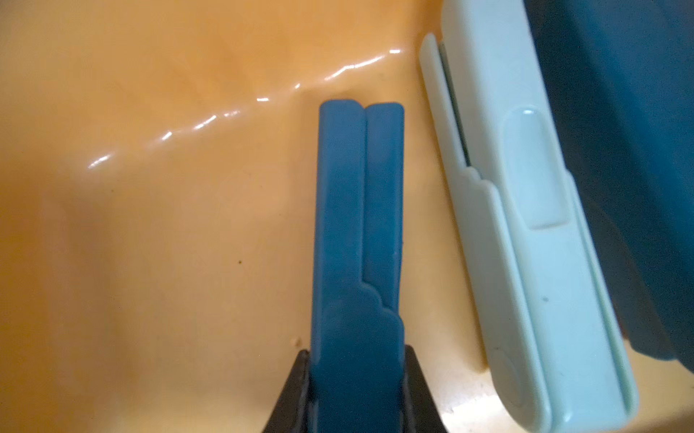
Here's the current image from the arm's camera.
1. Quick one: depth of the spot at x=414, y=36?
104 millimetres
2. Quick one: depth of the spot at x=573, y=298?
67 millimetres
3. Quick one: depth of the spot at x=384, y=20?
100 millimetres
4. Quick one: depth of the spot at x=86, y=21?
74 millimetres
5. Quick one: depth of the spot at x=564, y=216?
70 millimetres
